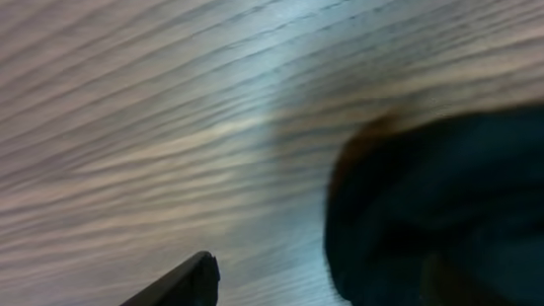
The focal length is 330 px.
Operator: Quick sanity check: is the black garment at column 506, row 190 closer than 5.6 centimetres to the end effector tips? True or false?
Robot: False.
